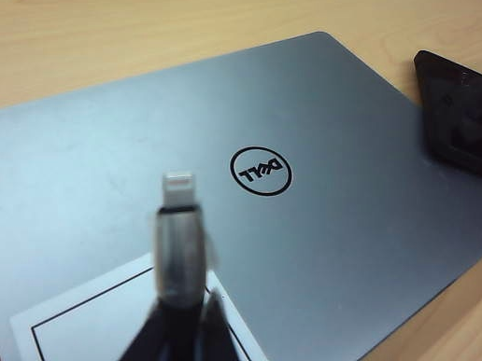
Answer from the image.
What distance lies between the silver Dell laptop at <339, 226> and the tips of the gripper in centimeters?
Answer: I estimate 17.4 cm.
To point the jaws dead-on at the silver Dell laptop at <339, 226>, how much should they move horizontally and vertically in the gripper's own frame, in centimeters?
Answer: It's 7.3 cm right and 8.8 cm down.
